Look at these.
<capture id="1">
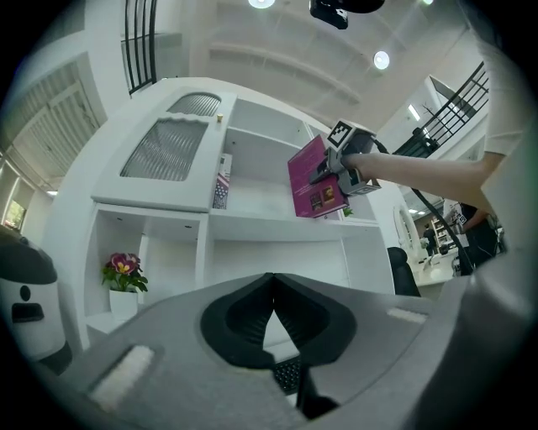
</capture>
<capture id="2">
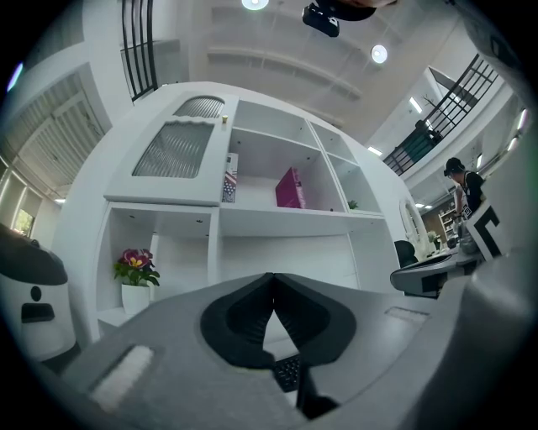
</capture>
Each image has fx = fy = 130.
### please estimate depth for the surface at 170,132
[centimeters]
29.8

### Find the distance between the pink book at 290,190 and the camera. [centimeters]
50.8

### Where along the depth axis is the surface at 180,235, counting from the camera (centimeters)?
37.3

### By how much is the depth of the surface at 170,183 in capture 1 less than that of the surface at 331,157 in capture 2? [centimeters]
32.5

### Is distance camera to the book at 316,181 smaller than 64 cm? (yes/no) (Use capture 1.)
yes

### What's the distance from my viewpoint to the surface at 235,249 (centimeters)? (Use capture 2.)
46.6

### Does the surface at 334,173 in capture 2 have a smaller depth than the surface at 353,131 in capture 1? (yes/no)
no

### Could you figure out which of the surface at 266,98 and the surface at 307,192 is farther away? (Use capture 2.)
surface at 266,98

